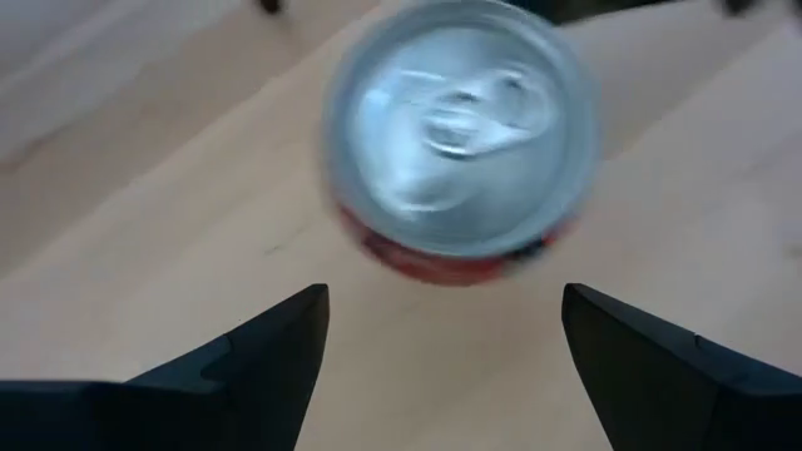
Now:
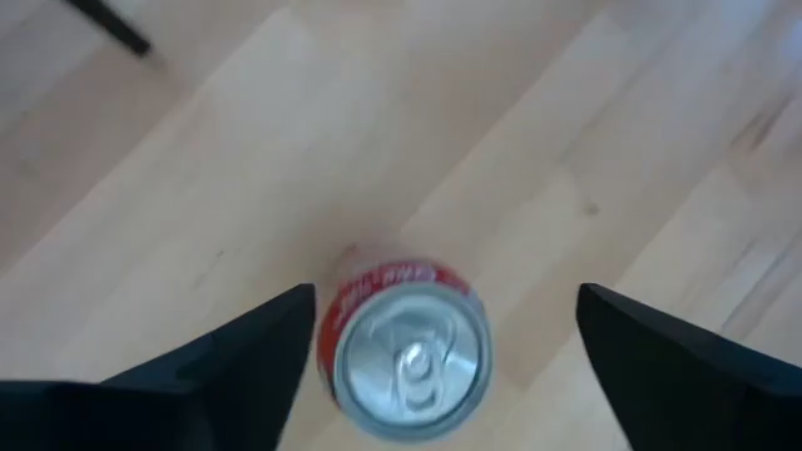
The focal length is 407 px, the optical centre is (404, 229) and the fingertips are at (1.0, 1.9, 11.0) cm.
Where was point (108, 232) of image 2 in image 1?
[199, 182]
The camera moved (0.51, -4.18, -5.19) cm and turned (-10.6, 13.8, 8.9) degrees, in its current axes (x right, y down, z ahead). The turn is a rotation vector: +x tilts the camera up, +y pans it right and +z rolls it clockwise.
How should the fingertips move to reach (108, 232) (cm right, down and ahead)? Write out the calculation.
In image 1: (199, 182)
Lens distortion: small
With the camera's turn undone = (199, 182) rotated by (10.6, -13.8, -8.9) degrees = (32, 136)
Disparity in y = 136 - 232 = -96 px
Pixels from centre = 136 - 229 = -93 px
Depth = (focal length * move down - pixels from centre * move ahead) / disparity = (407 * (-4.18) - (-93) * (-5.19)) / (-96) = (-1701.26 - 482.67) / (-96) = -2183.93 / (-96) = 22.7 cm
Right of the camera ~ -16.8 cm
Down from the camera ~ 0.1 cm
Offset = (right, down, depth) - fingertips = (-16.8, 0.1, 22.7) - (1.0, 1.9, 11.0) = (-17.8, -1.8, 11.7) cm
Between the fingers? no
